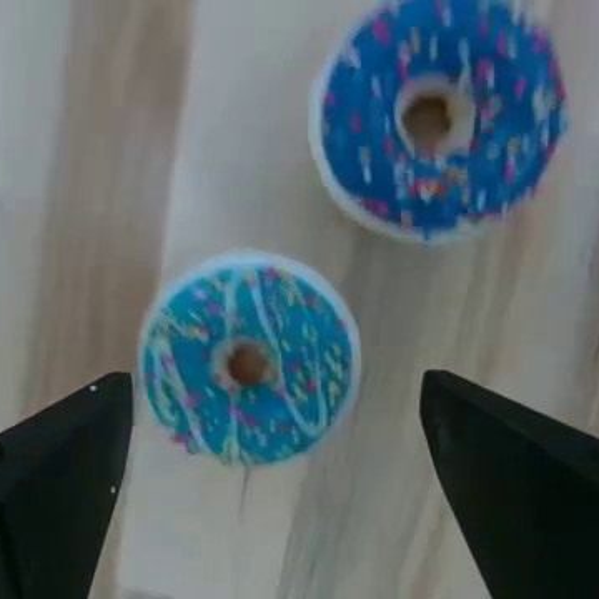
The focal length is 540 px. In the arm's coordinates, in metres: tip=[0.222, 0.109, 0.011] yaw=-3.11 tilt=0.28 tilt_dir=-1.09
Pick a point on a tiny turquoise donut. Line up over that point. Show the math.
Tiny turquoise donut: pixel (248, 360)
Spot straight below the gripper: (282, 399)
Gap right in the picture ≈ -0.007 m
Gap up in the picture ≈ 0.009 m
Picture right, in the arm's axes = (cos(yaw), sin(yaw)) = (cos(-3.11), sin(-3.11)) = (-1.000, -0.032)
Picture up, in the arm's axes = (-sin(yaw), cos(yaw)) = (0.032, -1.000)
Move = gap right × picture right + gap up × picture up = -0.007 × (-1.000, -0.032) + 0.009 × (0.032, -1.000) = (0.007, -0.009) m
Target = tip + move = (0.222, 0.109) + (0.007, -0.009) = (0.229, 0.100) m
Length of the move = √(0.007² + (-0.009)²) = 0.011 m
Lined up already (within 0.02 m)? 0.011 < 0.02, so yes
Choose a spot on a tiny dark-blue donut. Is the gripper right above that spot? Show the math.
Tiny dark-blue donut: pixel (440, 113)
Spot straight below the gripper: (282, 399)
Gap right in the picture ≈ 0.029 m
Gap up in the picture ≈ 0.056 m
Picture right, in the arm's axes = (cos(yaw), sin(yaw)) = (cos(-3.11), sin(-3.11)) = (-1.000, -0.032)
Picture up, in the arm's axes = (-sin(yaw), cos(yaw)) = (0.032, -1.000)
Move = gap right × picture right + gap up × picture up = 0.029 × (-1.000, -0.032) + 0.056 × (0.032, -1.000) = (-0.027, -0.057) m
Target = tip + move = (0.222, 0.109) + (-0.027, -0.057) = (0.195, 0.052) m
Length of the move = √((-0.027)² + (-0.057)²) = 0.063 m
Lined up (within 0.02 m)? 0.063 ≥ 0.02, so no
